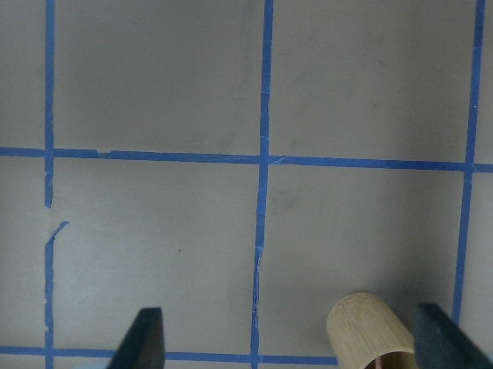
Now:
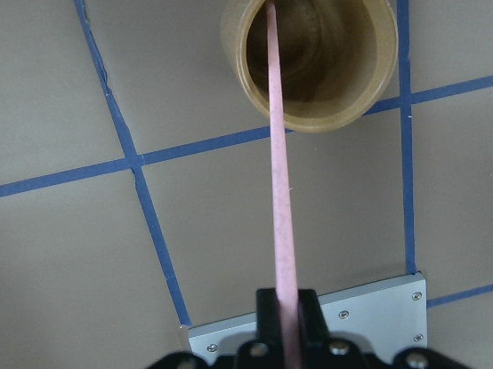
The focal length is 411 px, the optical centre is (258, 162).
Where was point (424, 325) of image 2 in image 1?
out of view
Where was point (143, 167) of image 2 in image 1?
[260, 364]
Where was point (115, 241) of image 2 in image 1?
out of view
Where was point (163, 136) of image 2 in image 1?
[280, 346]
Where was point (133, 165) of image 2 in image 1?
[253, 361]
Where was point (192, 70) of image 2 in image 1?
[312, 309]
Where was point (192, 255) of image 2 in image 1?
out of view
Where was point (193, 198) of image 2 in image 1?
out of view
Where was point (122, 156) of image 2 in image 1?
[249, 353]
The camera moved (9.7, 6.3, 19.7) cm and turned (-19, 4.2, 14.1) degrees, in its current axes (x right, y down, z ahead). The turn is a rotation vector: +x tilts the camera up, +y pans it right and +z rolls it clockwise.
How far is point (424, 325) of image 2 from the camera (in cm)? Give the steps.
In image 1: out of view, so can't triangulate
Estimated depth ≈ 44.6 cm
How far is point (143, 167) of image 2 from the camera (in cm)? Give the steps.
In image 1: (260, 364)
Lens distortion: small
With the camera's turn undone = (260, 364) rotated by (19, -4.2, -14.1) degrees = (260, 212)
Parallax in x = 260 - 143 = 117 px
Pixels from centre = 260 - 258 = 2 px
Depth = (focal length × move right - pixels from centre × move ahead) / parallax = (411 × 9.7 - 2 × 19.7) / 117 = (3986.7 - 39.4) / 117 = 3947.3 / 117 = 33.7 cm
